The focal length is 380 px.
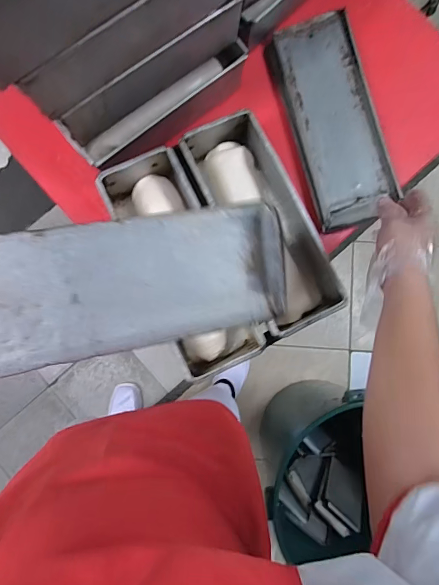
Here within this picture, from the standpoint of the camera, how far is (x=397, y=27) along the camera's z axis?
769 mm

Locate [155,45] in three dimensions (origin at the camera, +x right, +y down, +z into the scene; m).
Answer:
(-0.082, -0.318, 0.486)

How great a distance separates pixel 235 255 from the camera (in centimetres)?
41.4

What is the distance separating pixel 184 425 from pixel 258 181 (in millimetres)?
432

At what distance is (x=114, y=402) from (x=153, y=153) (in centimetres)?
96.7

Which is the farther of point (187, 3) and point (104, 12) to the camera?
point (187, 3)

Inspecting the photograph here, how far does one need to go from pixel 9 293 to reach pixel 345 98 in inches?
25.26

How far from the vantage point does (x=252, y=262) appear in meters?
0.417

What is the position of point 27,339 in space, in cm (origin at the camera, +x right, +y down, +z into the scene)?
(-18.5, 4.5, 36.2)

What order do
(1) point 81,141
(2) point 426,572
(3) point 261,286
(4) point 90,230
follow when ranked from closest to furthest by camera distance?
(2) point 426,572
(4) point 90,230
(3) point 261,286
(1) point 81,141

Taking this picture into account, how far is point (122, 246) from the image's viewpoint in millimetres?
377

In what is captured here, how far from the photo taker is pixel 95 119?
0.549 meters

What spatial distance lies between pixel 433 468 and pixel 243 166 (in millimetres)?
510

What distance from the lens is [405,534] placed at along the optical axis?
0.874 ft

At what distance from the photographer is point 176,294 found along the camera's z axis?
39.8 centimetres

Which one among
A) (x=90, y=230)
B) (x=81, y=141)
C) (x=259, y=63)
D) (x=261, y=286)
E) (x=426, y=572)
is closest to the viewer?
(x=426, y=572)

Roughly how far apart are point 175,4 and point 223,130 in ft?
0.716

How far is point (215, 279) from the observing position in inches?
16.10

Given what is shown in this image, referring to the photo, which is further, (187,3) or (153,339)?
(187,3)

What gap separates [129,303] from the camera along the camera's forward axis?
38.4cm

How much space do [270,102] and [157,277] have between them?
48.9 cm

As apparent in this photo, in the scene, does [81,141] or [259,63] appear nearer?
[81,141]

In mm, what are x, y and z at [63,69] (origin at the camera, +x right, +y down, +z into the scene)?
(-174, -249, 422)
